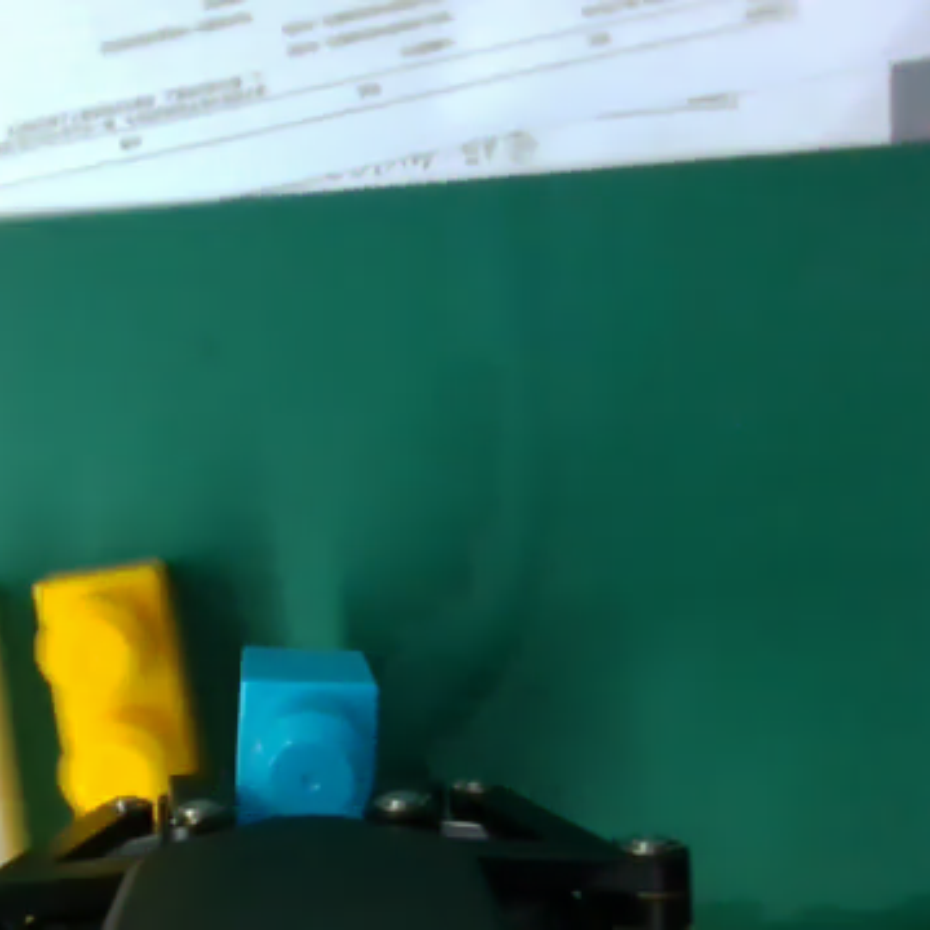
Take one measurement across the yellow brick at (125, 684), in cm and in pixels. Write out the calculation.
Actual size ≈ 3.6 cm
Endpoints: (53, 698), (187, 673)
Apparent size = sqrt((187 - 53)^2 + (698 - 673)^2) = 136 px
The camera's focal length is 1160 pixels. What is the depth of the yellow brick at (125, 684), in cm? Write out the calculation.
Depth = focal length * actual size / apparent size = 1160 * 3.6 / 136 = 30.7 cm
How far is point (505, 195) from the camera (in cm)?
31.4
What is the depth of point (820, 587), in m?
0.328
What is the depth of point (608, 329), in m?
0.319
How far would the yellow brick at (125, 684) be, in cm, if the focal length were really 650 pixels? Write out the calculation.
Depth = focal length * actual size / apparent size = 650 * 3.6 / 136 = 17.2 cm
